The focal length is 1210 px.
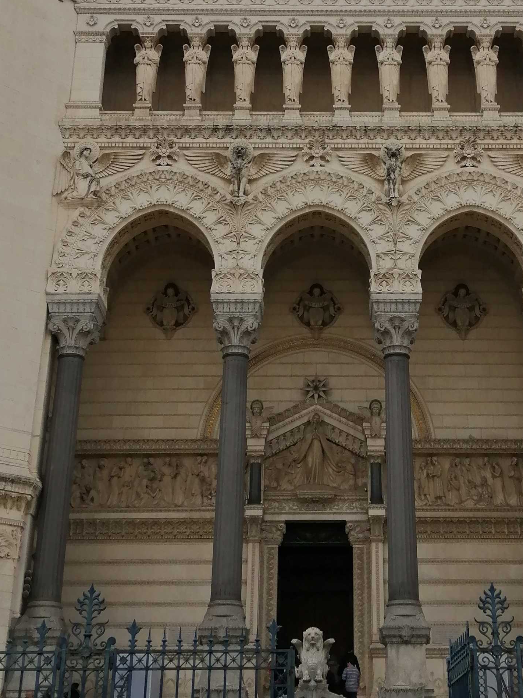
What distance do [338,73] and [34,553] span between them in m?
10.9

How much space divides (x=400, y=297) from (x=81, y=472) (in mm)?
7202

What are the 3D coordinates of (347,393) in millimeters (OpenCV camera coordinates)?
(1756, 879, 24742)

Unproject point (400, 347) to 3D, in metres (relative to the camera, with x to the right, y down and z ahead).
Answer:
(2.58, -0.03, 22.40)

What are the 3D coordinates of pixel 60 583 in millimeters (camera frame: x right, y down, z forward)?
(-3407, 3950, 21540)

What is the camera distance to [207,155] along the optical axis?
934 inches

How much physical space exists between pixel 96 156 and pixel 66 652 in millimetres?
13219

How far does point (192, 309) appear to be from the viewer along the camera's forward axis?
83.3 feet

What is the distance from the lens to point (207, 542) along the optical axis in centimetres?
2385

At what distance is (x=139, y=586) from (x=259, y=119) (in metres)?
9.25

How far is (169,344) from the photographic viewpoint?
82.9 feet

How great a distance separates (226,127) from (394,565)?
355 inches

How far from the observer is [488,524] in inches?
930

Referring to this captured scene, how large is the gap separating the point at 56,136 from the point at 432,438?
31.3 ft

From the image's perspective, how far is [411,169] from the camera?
2342cm

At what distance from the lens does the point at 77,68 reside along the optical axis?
80.4 feet

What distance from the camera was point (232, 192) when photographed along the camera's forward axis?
2321 centimetres

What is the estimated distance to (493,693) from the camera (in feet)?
65.5
